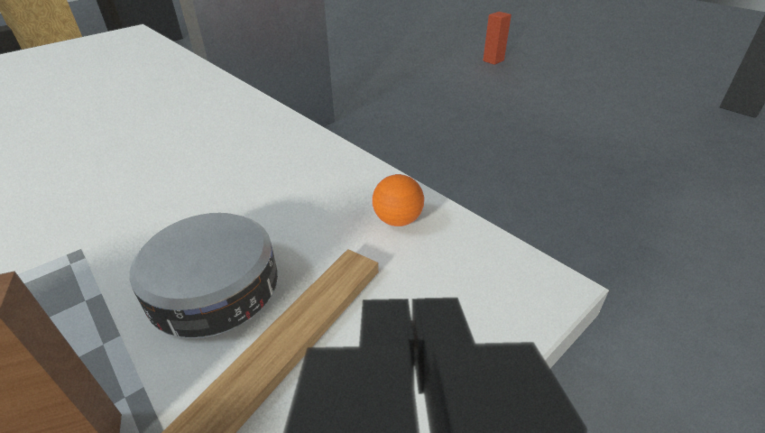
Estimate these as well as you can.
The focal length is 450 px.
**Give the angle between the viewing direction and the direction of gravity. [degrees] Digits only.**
51

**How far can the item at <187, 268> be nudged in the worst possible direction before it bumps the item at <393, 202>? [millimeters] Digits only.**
81

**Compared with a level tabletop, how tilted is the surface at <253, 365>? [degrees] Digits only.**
0

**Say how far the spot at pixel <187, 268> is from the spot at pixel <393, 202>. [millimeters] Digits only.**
143

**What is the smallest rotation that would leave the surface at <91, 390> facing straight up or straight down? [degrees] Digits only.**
90

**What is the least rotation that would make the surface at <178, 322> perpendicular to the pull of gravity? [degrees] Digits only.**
90

